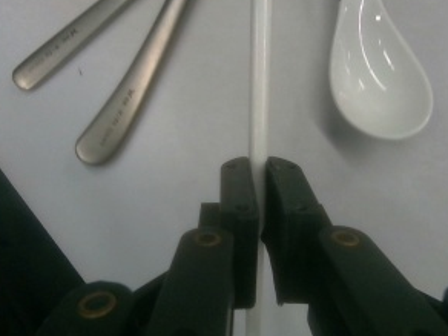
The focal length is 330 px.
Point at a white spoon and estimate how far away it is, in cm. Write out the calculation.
Location: (381, 88)
Edges: (339, 6), (405, 137)
Apparent span = sqrt((405 - 339)^2 + (137 - 6)^2) = 147 px
Actual span ≈ 6.6 cm
Distance = focal length * actual span / apparent span = 330 * 6.6 / 147 = 14.8 cm
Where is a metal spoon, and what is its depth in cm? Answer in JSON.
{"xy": [103, 135], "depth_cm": 15.3}
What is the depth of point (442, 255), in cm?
15.7
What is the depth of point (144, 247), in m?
0.156
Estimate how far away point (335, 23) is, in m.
0.151
